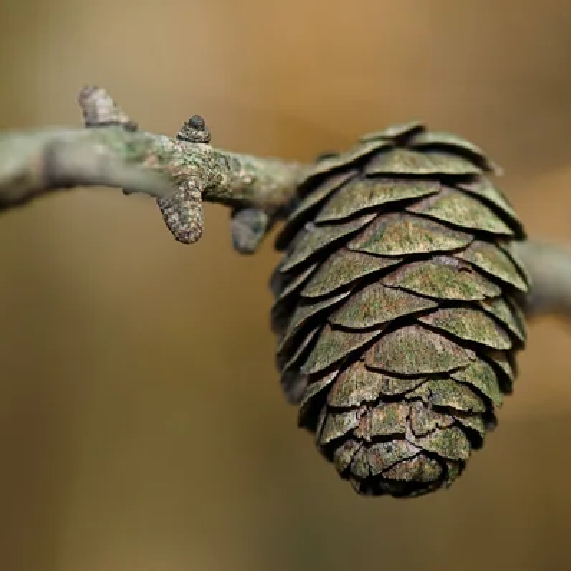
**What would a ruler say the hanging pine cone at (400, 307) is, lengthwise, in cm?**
~3.1 centimeters

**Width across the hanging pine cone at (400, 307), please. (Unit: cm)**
~2.1 centimeters

